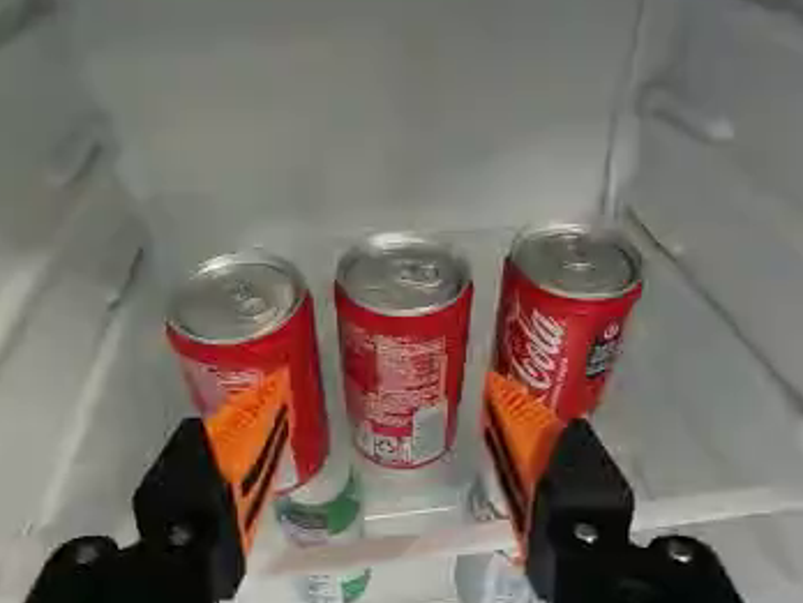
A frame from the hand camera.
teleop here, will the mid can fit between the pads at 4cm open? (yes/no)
No
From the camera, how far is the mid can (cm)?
22.1cm
